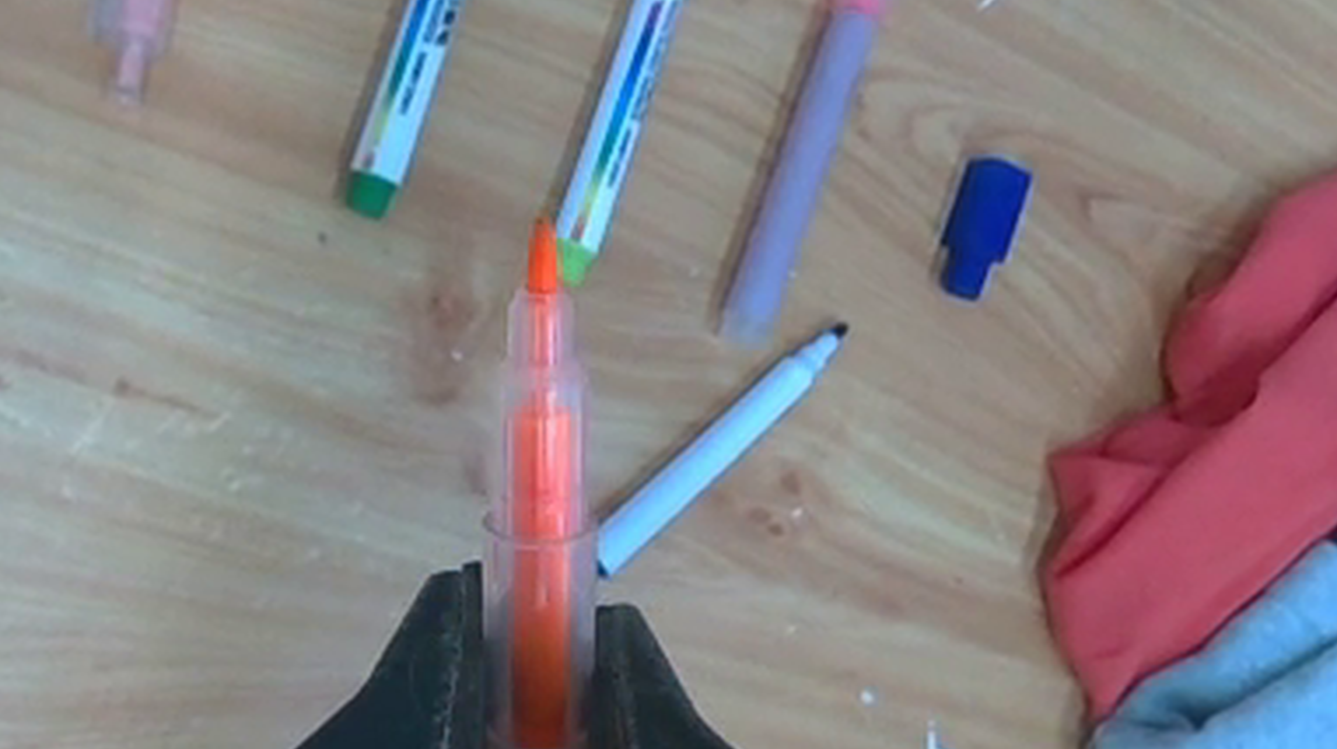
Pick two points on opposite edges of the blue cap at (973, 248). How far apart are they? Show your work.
Real size ≈ 3.4 cm
Edges: (956, 296), (1005, 161)
Size in pixels = sqrt((1005 - 956)^2 + (296 - 161)^2) = 144 px
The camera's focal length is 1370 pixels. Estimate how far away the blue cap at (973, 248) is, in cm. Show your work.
Distance = focal length * real size / size in pixels = 1370 * 3.4 / 144 = 32.3 cm
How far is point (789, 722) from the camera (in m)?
0.33
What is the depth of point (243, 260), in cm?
28.2
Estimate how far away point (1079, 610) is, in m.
0.34
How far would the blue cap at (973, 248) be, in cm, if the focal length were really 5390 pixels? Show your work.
Distance = focal length * real size / size in pixels = 5390 * 3.4 / 144 = 127.3 cm
